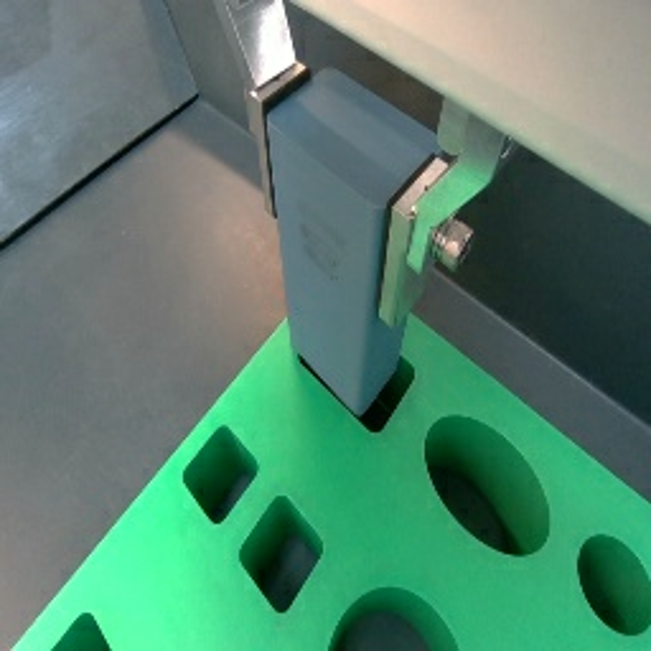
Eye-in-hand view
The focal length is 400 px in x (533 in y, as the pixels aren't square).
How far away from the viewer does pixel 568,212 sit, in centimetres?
21.4 centimetres
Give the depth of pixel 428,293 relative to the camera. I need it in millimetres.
280 millimetres
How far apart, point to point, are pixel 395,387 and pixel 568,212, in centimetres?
11.8 centimetres
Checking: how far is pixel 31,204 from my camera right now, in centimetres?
33.2 centimetres
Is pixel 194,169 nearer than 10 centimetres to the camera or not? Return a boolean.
false
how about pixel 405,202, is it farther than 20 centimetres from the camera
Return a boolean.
false
